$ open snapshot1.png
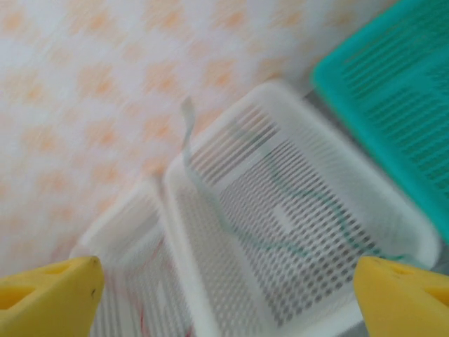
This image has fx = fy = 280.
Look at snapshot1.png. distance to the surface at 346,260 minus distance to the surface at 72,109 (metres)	-0.063
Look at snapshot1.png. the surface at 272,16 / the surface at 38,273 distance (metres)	0.441
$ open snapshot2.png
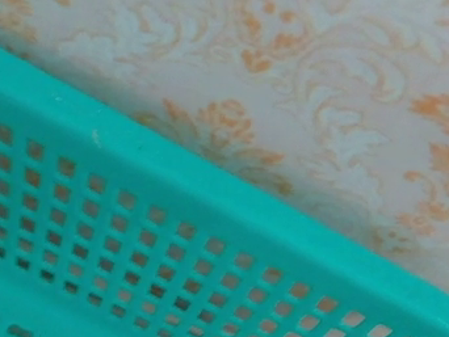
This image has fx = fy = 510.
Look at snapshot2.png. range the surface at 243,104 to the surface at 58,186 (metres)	0.073
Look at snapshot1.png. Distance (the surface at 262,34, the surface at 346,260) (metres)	0.352
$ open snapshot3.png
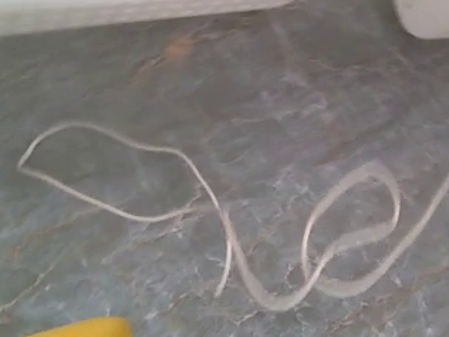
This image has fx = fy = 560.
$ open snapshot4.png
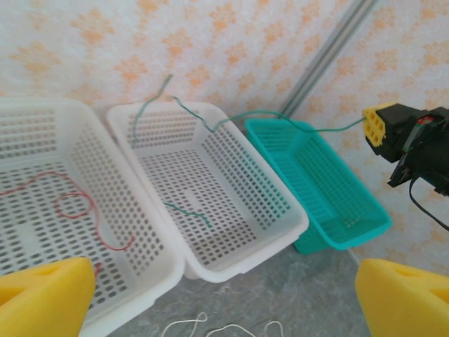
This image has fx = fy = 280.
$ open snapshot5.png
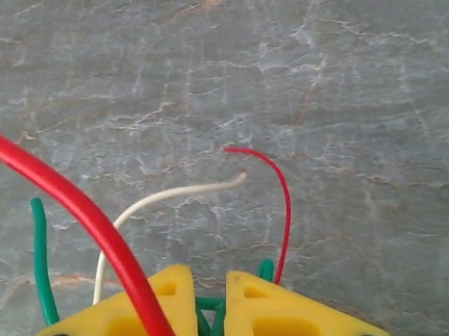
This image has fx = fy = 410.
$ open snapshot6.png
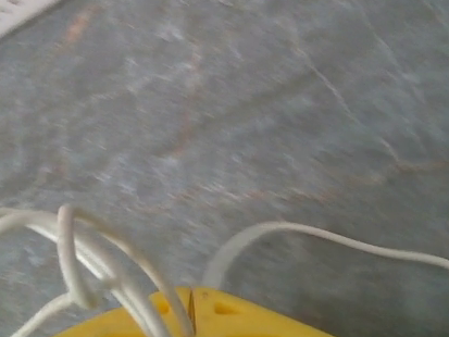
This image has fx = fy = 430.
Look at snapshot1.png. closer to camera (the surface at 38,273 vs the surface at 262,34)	surface at 38,273
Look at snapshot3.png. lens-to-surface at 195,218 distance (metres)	0.268
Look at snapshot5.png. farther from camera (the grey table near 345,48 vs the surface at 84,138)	surface at 84,138
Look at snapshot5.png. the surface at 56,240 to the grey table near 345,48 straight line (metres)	0.183
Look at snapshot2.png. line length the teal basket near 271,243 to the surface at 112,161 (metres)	0.053
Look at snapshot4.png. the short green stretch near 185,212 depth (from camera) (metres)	0.517
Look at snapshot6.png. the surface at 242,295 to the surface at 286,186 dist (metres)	0.032
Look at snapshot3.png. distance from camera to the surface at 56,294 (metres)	0.242
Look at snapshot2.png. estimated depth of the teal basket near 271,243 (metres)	0.154
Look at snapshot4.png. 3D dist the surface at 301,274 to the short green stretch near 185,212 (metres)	0.264
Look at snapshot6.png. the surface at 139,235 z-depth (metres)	0.145
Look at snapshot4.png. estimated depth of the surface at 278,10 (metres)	0.549
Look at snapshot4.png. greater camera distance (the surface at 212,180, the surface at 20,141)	surface at 212,180
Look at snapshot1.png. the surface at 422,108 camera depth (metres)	0.392
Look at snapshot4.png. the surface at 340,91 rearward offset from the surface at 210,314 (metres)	0.295
